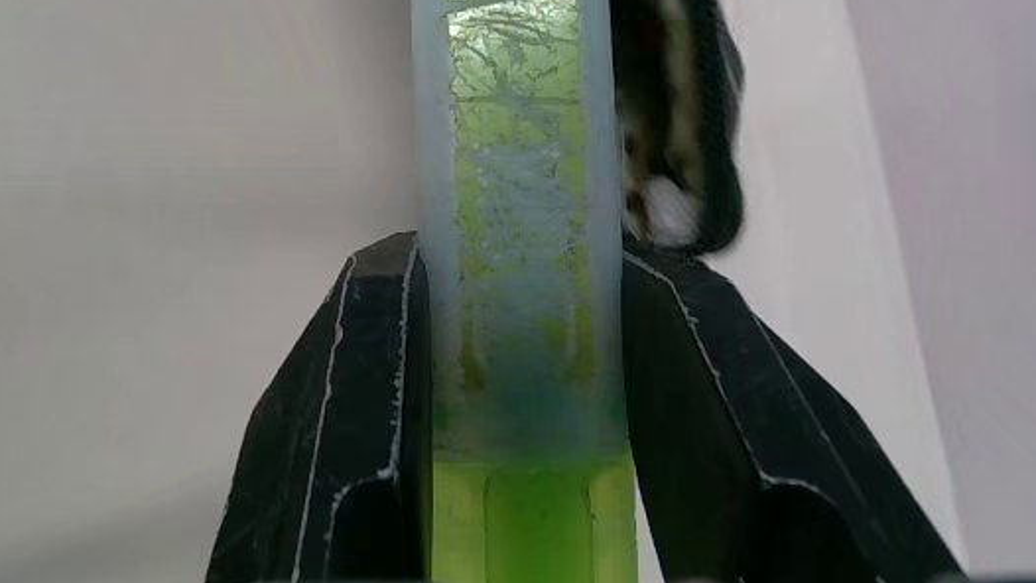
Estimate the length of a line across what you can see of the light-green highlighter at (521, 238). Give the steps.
Real span ≈ 2.2 cm
Endpoints: (423, 243), (619, 235)
Span in pixels = √((619 - 423)² + (243 - 235)²) = 196 px
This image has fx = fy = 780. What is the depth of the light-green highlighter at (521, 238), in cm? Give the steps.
Distance from the camera = focal length × real span / span in pixels = 780 × 2.2 / 196 = 8.8 cm
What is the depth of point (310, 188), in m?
0.150
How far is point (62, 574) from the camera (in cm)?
11.7
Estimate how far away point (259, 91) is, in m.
0.149
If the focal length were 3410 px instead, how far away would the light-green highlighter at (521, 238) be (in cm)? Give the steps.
Distance from the camera = focal length × real span / span in pixels = 3410 × 2.2 / 196 = 38.3 cm
